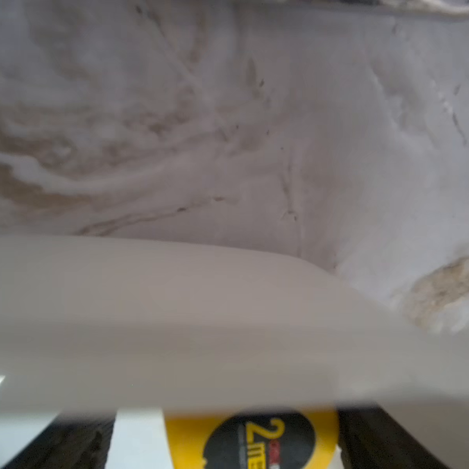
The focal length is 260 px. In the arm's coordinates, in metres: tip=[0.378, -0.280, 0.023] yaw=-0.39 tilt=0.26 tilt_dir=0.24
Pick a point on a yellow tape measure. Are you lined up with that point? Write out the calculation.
Yellow tape measure: pixel (252, 441)
Spot straight below the gripper: (223, 392)
Offset right in the image ≈ 0.004 m
Offset up in the image ≈ 0.007 m, after correcting for the viewing angle (in raw pixels, the point is below the landing spot)
Image right, in the arm's axes = (cos(yaw), sin(yaw)) = (cos(-0.39), sin(-0.39)) = (0.925, -0.380)
Image up, in the arm's axes = (-sin(yaw), cos(yaw)) = (0.380, 0.925)
Move = offset right × image right + offset up × image up = 0.004 × (0.925, -0.380) + 0.007 × (0.380, 0.925) = (0.006, 0.005) m
New position = tip + move = (0.378, -0.280) + (0.006, 0.005) = (0.384, -0.275) m
Length of the move = √(0.006² + 0.005²) = 0.008 m
Lined up (within 0.02 m)? 0.008 < 0.02, so yes
